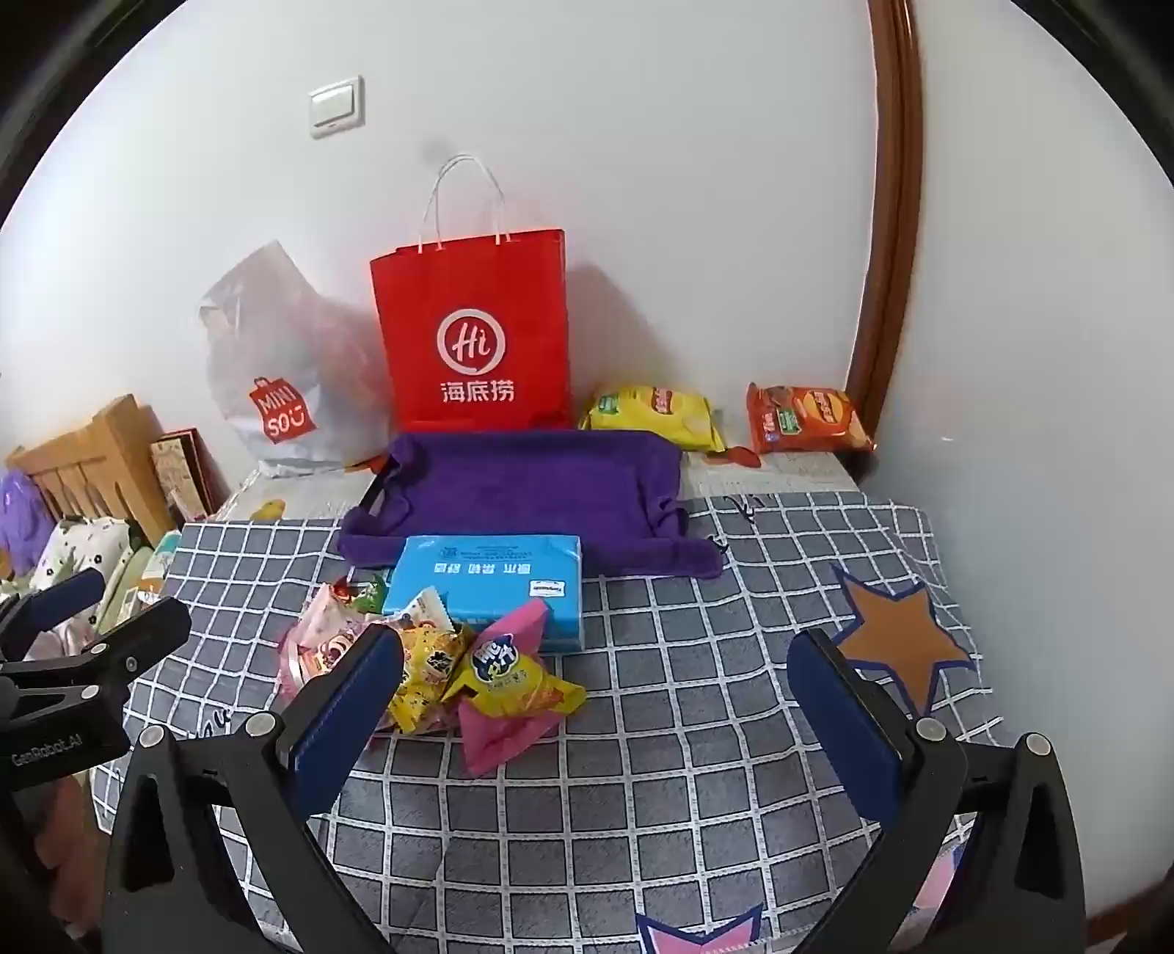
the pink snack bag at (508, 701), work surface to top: 7 centimetres
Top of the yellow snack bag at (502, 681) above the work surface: 7 centimetres
